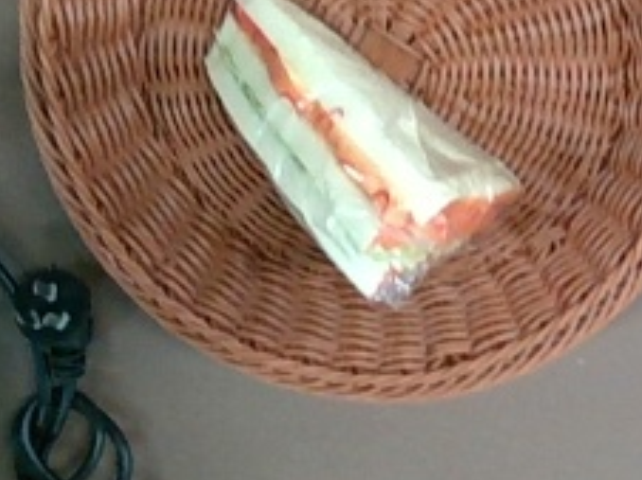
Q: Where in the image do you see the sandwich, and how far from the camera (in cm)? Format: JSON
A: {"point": [359, 140], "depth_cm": 42.6}
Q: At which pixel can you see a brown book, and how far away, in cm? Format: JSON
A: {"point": null, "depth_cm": null}
